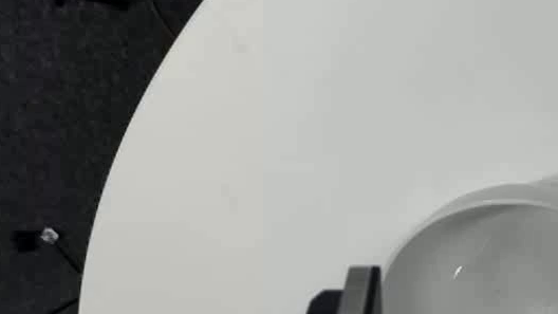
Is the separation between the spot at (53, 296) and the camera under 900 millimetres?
Nope.
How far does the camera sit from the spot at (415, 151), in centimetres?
42.4 centimetres.
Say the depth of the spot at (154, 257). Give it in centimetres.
54.4 centimetres.
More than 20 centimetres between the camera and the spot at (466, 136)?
Yep.
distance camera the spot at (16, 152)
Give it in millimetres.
1694 millimetres.
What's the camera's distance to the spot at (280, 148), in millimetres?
466 millimetres.
